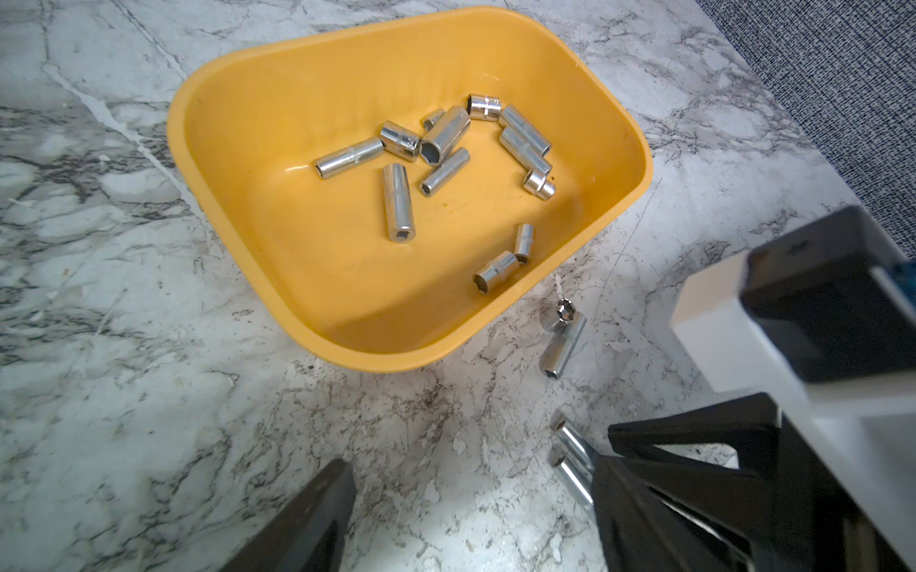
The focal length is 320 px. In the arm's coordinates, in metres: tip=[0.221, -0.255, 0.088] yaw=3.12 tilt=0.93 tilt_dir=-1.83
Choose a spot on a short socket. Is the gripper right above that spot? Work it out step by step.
Short socket: pixel (399, 139)
Going straight down, the gripper lands at: (423, 460)
Gap right in the picture ≈ -0.028 m
Gap up in the picture ≈ 0.178 m
Picture right, in the arm's axes = (cos(yaw), sin(yaw)) = (cos(3.12), sin(3.12)) = (-1.000, 0.022)
Picture up, in the arm's axes = (-sin(yaw), cos(yaw)) = (-0.022, -1.000)
Move = gap right · picture right + gap up · picture up = -0.028 · (-1.000, 0.022) + 0.178 · (-0.022, -1.000) = (0.024, -0.179) m
New position = tip + move = (0.221, -0.255) + (0.024, -0.179) = (0.245, -0.434) m
Length of the move = √(0.024² + (-0.179)²) = 0.181 m
Lined up (within 0.02 m)? 0.181 ≥ 0.02, so no
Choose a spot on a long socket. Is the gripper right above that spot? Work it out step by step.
Long socket: pixel (399, 209)
Going straight down, the gripper lands at: (423, 460)
Gap right in the picture ≈ -0.024 m
Gap up in the picture ≈ 0.128 m
Picture right, in the arm's axes = (cos(yaw), sin(yaw)) = (cos(3.12), sin(3.12)) = (-1.000, 0.022)
Picture up, in the arm's axes = (-sin(yaw), cos(yaw)) = (-0.022, -1.000)
Move = gap right · picture right + gap up · picture up = -0.024 · (-1.000, 0.022) + 0.128 · (-0.022, -1.000) = (0.021, -0.129) m
New position = tip + move = (0.221, -0.255) + (0.021, -0.129) = (0.242, -0.384) m
Length of the move = √(0.021² + (-0.129)²) = 0.131 m
Lined up (within 0.02 m)? 0.131 ≥ 0.02, so no
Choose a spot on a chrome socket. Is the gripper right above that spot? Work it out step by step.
Chrome socket: pixel (358, 153)
Going straight down, the gripper lands at: (423, 460)
Gap right in the picture ≈ -0.053 m
Gap up in the picture ≈ 0.165 m
Picture right, in the arm's axes = (cos(yaw), sin(yaw)) = (cos(3.12), sin(3.12)) = (-1.000, 0.022)
Picture up, in the arm's axes = (-sin(yaw), cos(yaw)) = (-0.022, -1.000)
Move = gap right · picture right + gap up · picture up = -0.053 · (-1.000, 0.022) + 0.165 · (-0.022, -1.000) = (0.049, -0.166) m
New position = tip + move = (0.221, -0.255) + (0.049, -0.166) = (0.270, -0.421) m
Length of the move = √(0.049² + (-0.166)²) = 0.173 m
Lined up (within 0.02 m)? 0.173 ≥ 0.02, so no
